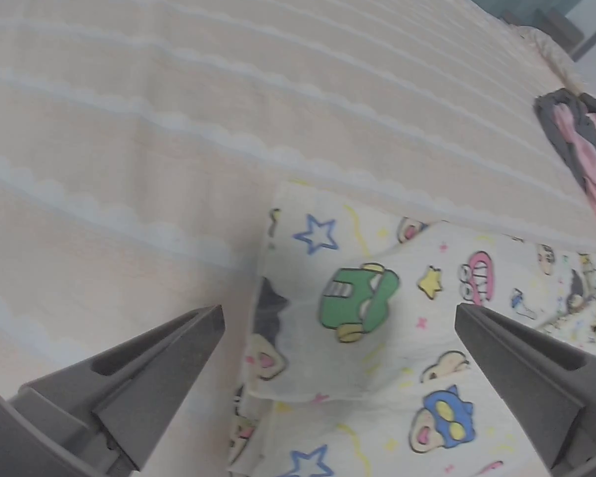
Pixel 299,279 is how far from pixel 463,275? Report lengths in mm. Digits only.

122

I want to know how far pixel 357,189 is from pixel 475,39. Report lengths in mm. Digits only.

610

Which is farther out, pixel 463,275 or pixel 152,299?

pixel 463,275

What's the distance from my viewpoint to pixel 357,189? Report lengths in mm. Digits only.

181

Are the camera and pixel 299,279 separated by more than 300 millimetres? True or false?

False

